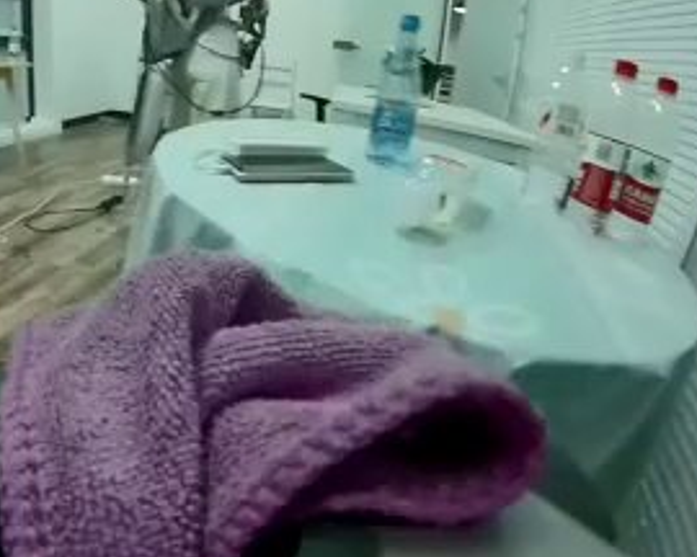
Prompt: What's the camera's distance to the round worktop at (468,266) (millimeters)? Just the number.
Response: 383

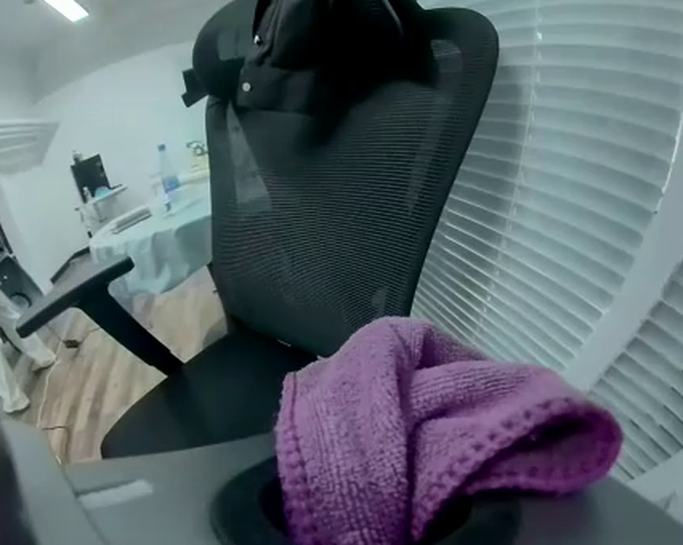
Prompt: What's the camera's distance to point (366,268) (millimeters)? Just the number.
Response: 307

